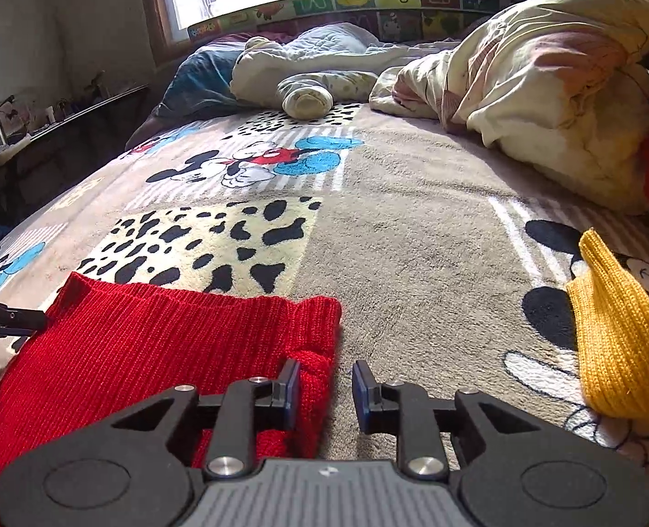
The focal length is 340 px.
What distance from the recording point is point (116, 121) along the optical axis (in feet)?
5.212

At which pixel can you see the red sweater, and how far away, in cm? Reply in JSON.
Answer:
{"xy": [146, 343], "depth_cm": 20.5}

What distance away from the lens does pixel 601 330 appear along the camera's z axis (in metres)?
0.149

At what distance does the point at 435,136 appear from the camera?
515mm

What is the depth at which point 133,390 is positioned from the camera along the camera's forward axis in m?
0.160

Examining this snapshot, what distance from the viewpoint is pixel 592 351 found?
14.8 cm

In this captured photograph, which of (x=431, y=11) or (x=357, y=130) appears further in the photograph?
(x=431, y=11)

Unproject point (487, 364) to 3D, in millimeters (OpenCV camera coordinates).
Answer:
(95, 57, 175)

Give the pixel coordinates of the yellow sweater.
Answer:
(627, 343)

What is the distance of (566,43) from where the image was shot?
0.239 m

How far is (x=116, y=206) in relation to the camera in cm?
49.4

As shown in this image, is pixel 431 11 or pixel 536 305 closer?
pixel 536 305

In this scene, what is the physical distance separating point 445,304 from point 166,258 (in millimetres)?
262

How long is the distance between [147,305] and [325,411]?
164 mm

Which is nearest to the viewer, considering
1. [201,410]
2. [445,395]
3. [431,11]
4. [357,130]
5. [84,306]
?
[201,410]

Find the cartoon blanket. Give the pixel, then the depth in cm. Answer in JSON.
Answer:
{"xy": [421, 232], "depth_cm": 28.7}

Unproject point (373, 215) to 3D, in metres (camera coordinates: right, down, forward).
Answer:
(0.047, -0.046, 0.323)

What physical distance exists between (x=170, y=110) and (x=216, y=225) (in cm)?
99.8

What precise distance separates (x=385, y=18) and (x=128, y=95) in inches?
50.77

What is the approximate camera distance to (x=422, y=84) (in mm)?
569
